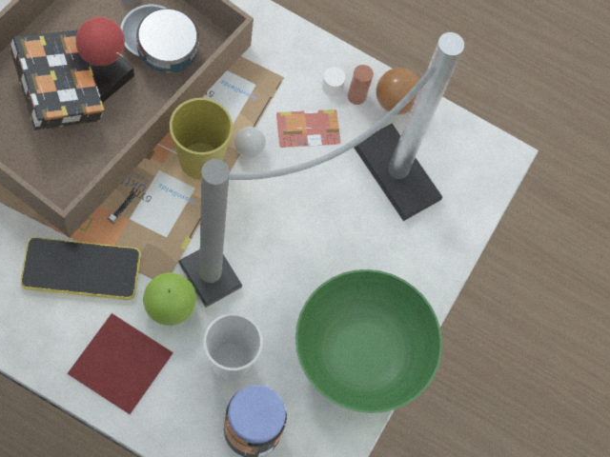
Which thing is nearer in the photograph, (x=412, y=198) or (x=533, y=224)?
(x=412, y=198)

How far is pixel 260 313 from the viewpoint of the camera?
1500 millimetres

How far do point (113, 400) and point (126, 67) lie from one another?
0.457 meters

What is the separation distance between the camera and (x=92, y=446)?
2103 millimetres

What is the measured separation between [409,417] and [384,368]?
71.8cm

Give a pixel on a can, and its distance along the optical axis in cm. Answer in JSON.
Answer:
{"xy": [168, 40], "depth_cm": 156.3}

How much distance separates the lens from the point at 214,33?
1637 mm

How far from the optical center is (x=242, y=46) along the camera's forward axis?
1.608 metres

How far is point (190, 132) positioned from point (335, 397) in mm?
404

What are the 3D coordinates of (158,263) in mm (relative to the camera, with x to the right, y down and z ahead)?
(-192, 46, 1509)

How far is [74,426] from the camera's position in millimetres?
2112

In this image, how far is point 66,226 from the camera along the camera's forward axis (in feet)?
4.824

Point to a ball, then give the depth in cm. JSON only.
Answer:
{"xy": [396, 89], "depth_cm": 156.6}

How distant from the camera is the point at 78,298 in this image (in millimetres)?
1485

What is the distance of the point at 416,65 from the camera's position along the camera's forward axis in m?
2.447

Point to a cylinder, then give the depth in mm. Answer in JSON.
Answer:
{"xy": [360, 84], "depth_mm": 1563}

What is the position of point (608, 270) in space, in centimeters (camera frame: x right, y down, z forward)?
(61.7, 8.6, 232.0)

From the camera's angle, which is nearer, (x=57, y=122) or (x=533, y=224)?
(x=57, y=122)

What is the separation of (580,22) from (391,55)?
17.37 inches

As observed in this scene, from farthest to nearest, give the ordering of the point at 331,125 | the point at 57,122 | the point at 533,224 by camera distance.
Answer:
the point at 533,224 > the point at 331,125 > the point at 57,122
